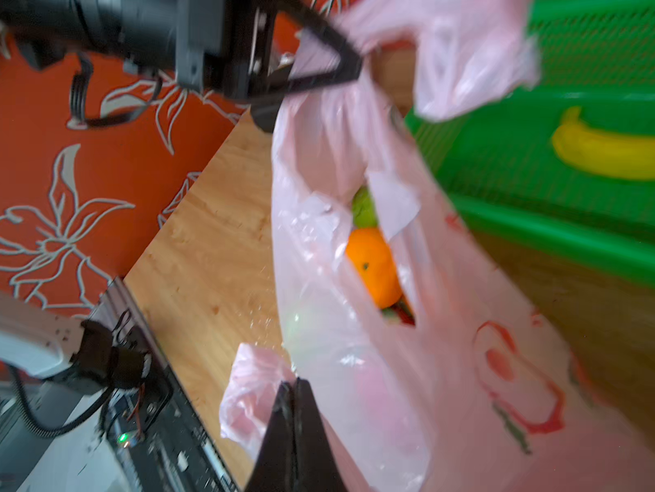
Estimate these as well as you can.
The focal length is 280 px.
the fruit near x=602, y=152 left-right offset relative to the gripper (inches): right: 12.4
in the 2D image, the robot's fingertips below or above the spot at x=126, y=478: above
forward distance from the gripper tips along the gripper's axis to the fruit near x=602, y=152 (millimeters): 232
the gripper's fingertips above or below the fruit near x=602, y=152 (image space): below
